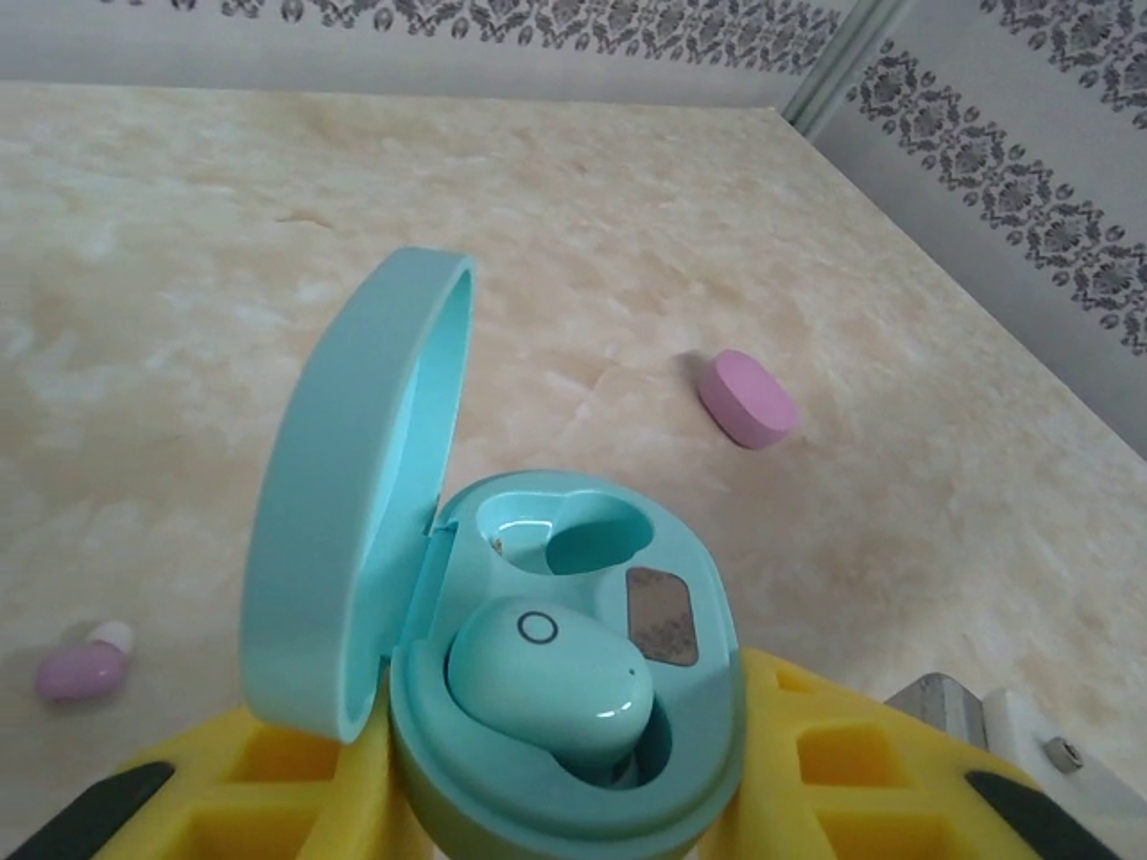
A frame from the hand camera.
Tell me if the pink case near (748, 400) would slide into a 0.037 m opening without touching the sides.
No
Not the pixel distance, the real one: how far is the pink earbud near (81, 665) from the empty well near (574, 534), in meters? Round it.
Just about 0.18 m.
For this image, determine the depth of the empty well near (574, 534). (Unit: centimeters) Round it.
The camera is 11 cm from the empty well near (574, 534).
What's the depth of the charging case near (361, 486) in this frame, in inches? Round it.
Its depth is about 2 in.
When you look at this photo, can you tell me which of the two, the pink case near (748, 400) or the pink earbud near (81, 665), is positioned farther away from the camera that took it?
The farther one is the pink case.
